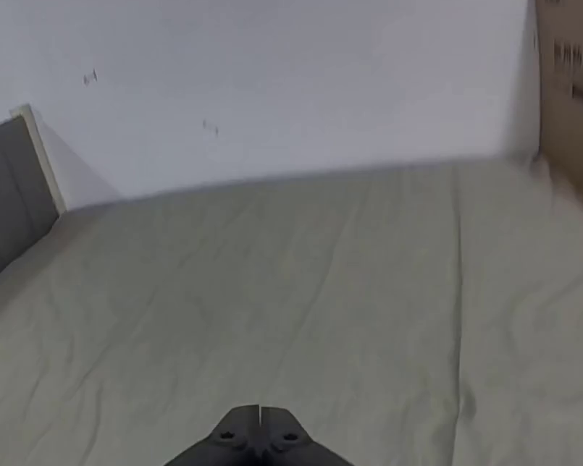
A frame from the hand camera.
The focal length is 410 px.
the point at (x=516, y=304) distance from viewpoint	0.524 m
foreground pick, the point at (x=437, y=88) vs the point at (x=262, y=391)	the point at (x=262, y=391)
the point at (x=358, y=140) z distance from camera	1.087 m
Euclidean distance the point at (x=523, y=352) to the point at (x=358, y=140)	0.759 m
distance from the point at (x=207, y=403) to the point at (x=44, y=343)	0.347 m
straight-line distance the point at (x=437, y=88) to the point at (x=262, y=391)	0.886 m
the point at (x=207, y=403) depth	0.459 m
